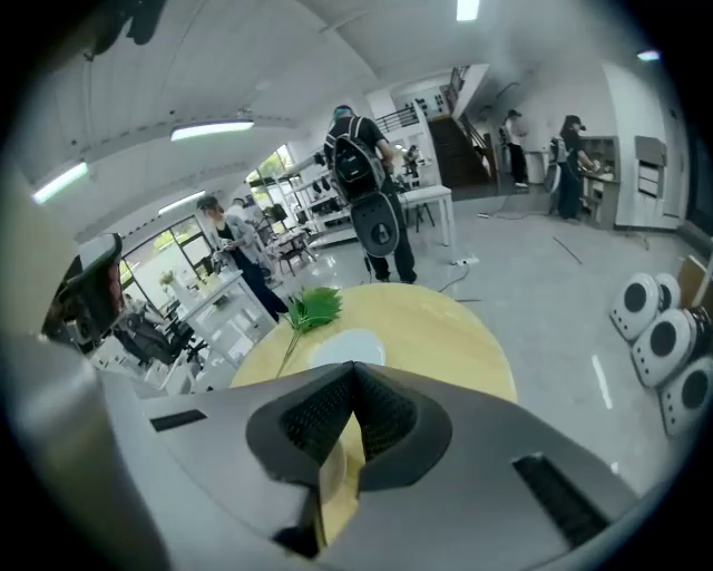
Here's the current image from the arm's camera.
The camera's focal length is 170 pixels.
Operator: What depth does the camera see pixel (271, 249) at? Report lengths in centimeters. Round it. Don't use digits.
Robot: two hundred fifty-nine centimetres
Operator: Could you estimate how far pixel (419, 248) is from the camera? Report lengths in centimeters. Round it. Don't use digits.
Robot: two hundred thirteen centimetres
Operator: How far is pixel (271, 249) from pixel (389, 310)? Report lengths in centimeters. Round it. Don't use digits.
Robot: two hundred seventy-two centimetres
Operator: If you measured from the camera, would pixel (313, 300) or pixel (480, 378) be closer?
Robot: pixel (480, 378)
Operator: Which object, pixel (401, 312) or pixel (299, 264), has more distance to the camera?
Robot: pixel (299, 264)
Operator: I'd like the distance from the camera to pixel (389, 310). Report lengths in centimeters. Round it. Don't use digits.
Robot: thirty-eight centimetres
